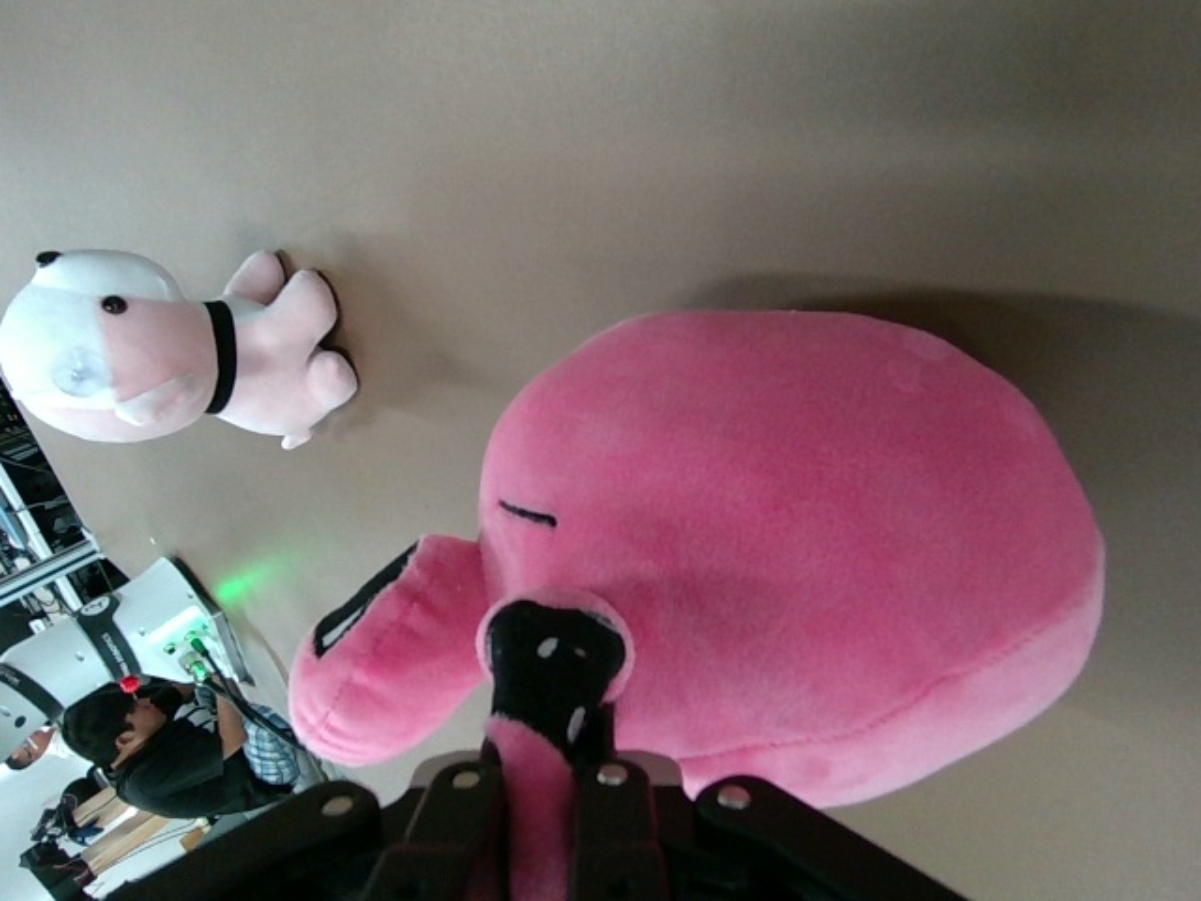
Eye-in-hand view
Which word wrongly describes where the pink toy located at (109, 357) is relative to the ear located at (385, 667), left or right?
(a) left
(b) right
b
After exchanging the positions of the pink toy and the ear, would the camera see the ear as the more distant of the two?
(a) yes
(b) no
a
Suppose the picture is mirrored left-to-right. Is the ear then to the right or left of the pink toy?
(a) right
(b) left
b
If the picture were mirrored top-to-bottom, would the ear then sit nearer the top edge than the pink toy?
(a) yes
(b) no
a
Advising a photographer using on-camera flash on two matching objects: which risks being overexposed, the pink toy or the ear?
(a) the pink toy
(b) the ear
b
